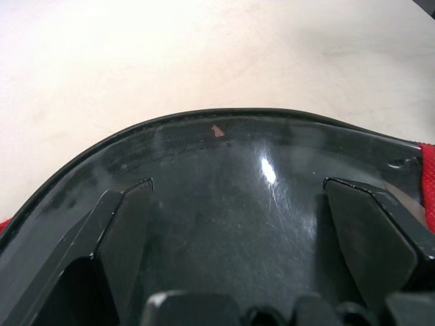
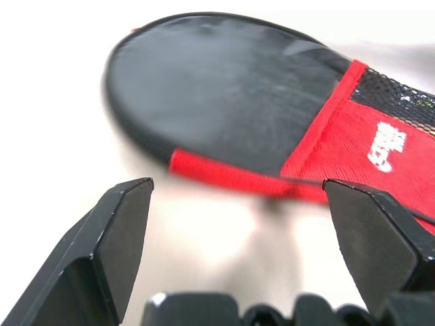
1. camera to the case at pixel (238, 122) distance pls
14.9 centimeters
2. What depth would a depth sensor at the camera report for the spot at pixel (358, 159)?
13.6 centimeters
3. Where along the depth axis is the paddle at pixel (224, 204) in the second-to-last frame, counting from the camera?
10.7 centimeters
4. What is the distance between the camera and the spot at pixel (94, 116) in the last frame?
16.2 centimeters
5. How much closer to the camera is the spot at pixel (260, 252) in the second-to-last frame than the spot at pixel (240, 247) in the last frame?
2.4 centimeters
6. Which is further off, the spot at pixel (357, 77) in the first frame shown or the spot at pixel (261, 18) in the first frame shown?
the spot at pixel (261, 18) in the first frame shown
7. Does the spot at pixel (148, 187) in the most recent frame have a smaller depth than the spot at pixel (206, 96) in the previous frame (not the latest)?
yes
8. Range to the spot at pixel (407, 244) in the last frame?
6.1 centimeters
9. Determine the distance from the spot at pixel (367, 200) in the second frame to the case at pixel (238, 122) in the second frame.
8.6 centimeters
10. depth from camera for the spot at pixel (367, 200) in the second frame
7.6 centimeters
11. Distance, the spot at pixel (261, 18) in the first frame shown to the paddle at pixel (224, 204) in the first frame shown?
20.6 centimeters
